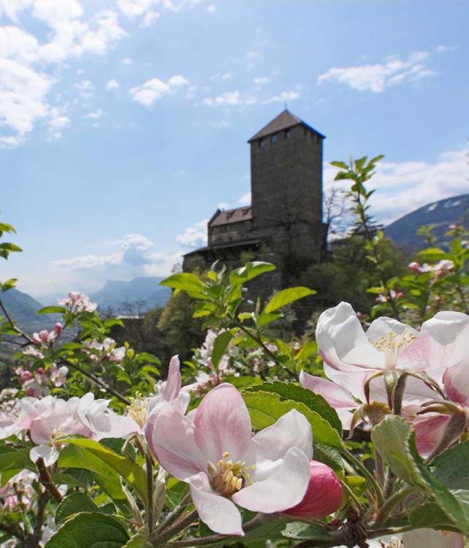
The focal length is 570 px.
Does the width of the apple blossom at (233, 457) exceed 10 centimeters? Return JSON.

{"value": false}

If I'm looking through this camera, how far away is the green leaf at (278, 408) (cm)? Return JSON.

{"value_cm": 15.9}

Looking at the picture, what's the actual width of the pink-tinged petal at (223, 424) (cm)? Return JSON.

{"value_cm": 1.6}

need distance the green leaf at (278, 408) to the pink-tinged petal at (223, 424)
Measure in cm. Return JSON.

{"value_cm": 1.6}

